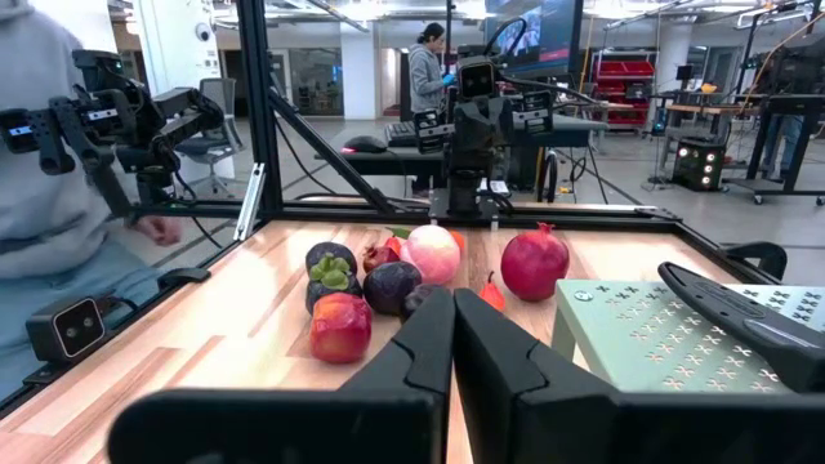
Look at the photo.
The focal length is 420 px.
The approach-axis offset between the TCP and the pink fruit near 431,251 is 37.0 centimeters.
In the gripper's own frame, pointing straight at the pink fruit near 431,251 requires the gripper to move down.
